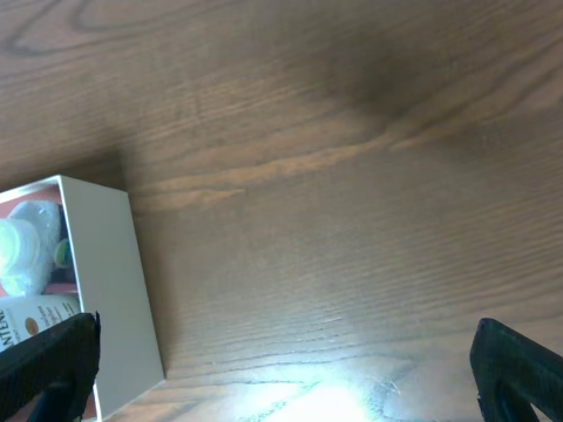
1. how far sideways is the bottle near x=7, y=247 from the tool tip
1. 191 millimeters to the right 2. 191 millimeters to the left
2. 191 millimeters to the left
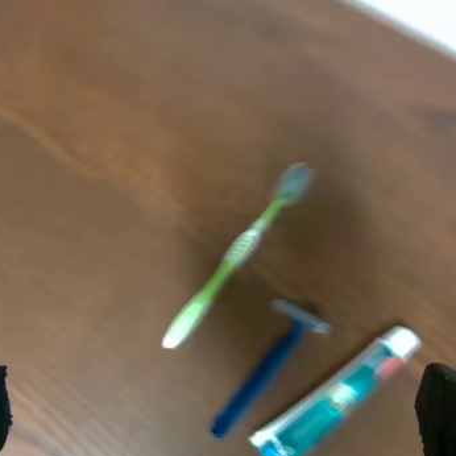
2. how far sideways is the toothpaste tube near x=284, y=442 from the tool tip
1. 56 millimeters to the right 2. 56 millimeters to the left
1. 56 millimeters to the right
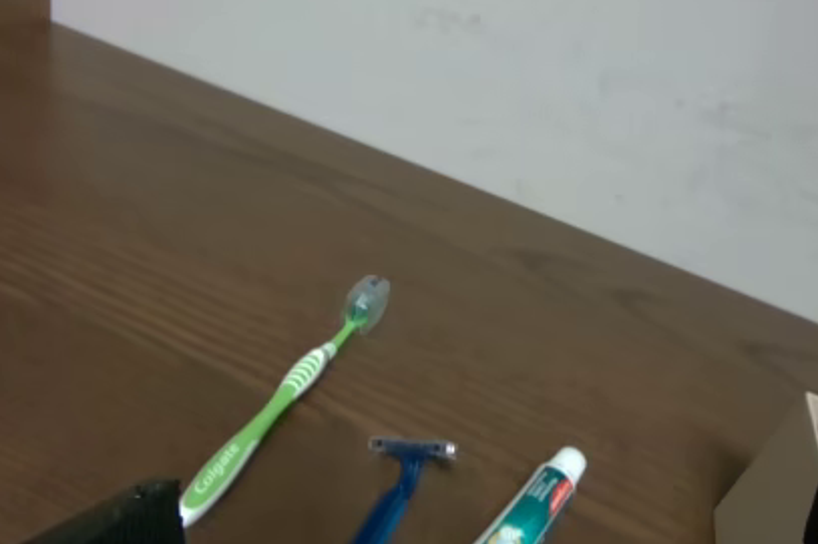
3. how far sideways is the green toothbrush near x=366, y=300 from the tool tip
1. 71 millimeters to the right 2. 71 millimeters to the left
2. 71 millimeters to the left
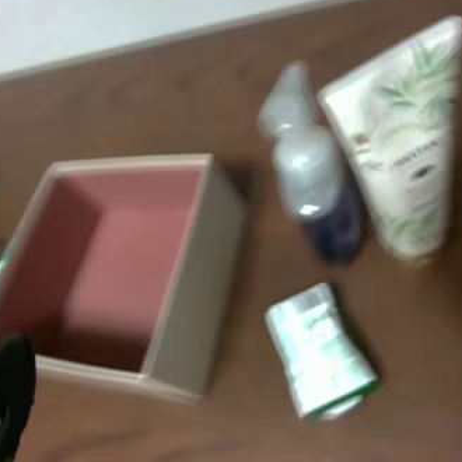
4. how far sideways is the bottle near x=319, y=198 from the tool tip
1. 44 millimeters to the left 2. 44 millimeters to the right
2. 44 millimeters to the right
